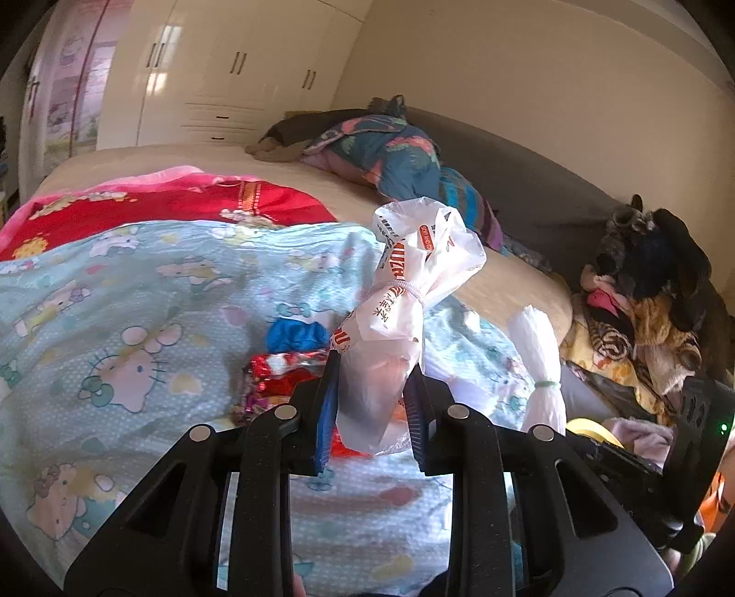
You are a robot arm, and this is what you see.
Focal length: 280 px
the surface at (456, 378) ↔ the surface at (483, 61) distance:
239.4 centimeters.
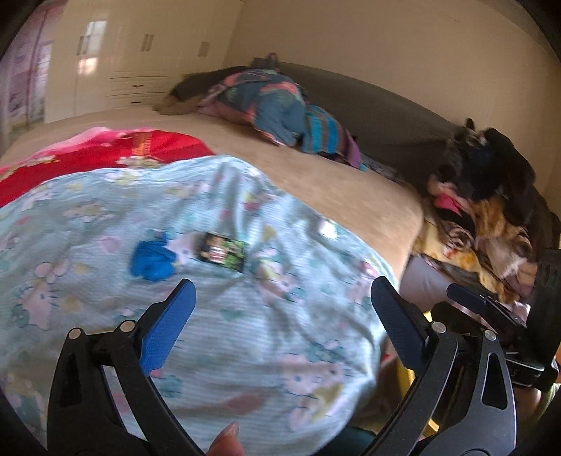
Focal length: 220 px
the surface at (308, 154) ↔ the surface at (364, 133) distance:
68.4 centimeters.
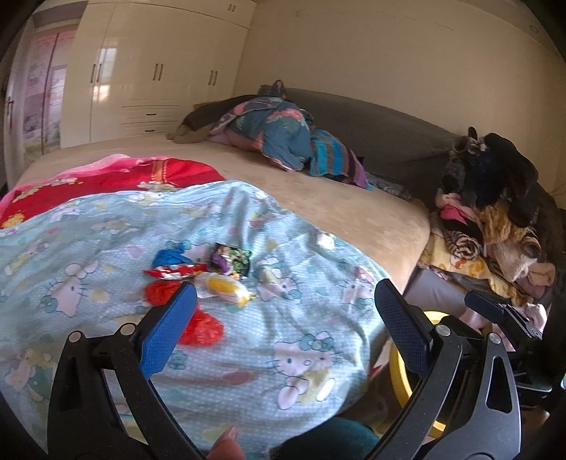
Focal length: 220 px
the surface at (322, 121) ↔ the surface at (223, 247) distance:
173.4 centimeters.
